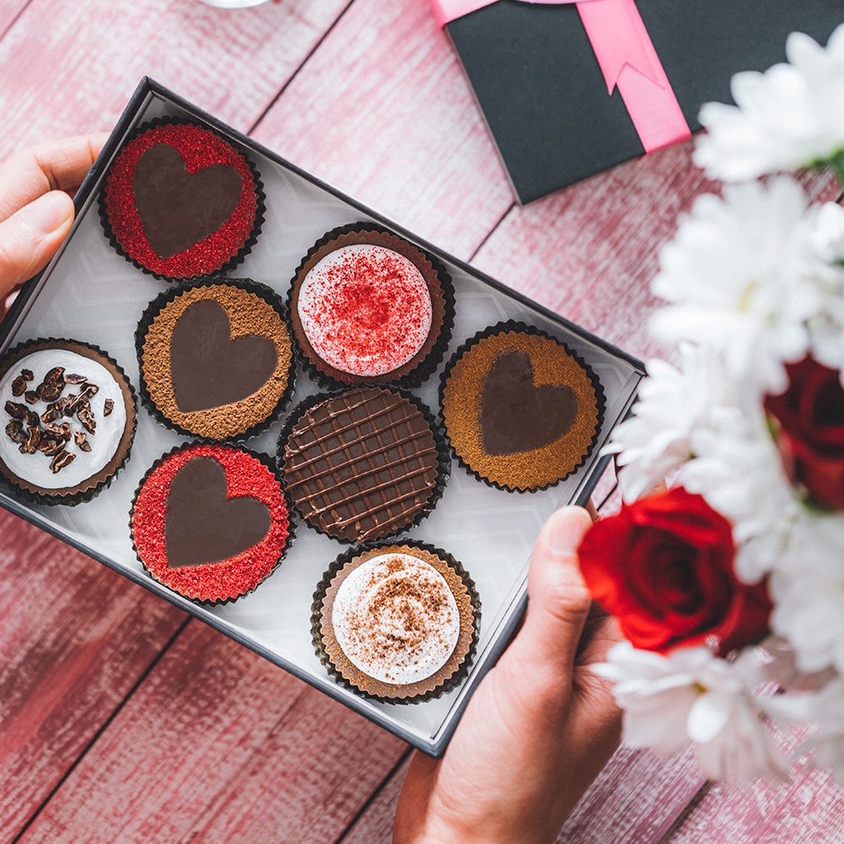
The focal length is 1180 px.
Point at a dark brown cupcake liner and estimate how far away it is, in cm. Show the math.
Pixel: (437, 441)
Edge pixels: (280, 433), (447, 477)
Size in the image = sqrt((447 - 280)^2 + (477 - 433)^2) = 173 px
True size: about 5.2 cm
Depth = focal length * true size / size in the image = 1180 * 5.2 / 173 = 35.5 cm
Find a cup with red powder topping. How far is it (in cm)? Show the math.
Pixel: (370, 308)
Edge pixels: (302, 261), (440, 359)
Size in the image = sqrt((440 - 302)^2 + (359 - 261)^2) = 169 px
True size: about 5.0 cm
Depth = focal length * true size / size in the image = 1180 * 5.0 / 169 = 34.9 cm
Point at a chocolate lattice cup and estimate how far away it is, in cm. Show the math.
Pixel: (363, 462)
Edge pixels: (278, 456), (447, 469)
Size in the image = sqrt((447 - 278)^2 + (469 - 456)^2) = 169 px
True size: about 5.0 cm
Depth = focal length * true size / size in the image = 1180 * 5.0 / 169 = 34.9 cm
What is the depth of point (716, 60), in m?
0.35
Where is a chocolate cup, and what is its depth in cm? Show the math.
Pixel: (360, 495)
Edge pixels: (284, 480), (450, 463)
Size in the image = sqrt((450 - 284)^2 + (480 - 463)^2) = 167 px
True size: about 4.9 cm
Depth = focal length * true size / size in the image = 1180 * 4.9 / 167 = 34.6 cm
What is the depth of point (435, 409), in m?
0.36
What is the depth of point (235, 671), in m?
0.38
